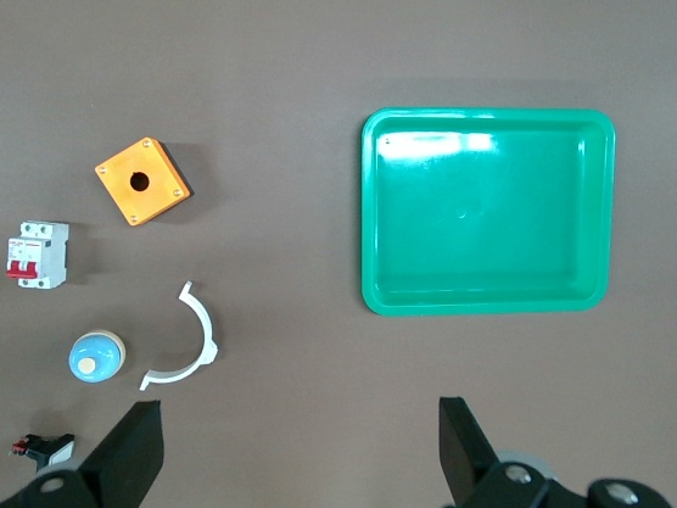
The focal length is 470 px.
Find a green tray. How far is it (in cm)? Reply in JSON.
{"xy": [487, 202], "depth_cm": 63.1}
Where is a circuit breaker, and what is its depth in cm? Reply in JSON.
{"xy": [38, 251], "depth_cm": 53.1}
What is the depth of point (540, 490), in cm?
9.9
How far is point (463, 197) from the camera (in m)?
0.628
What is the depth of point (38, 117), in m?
0.576
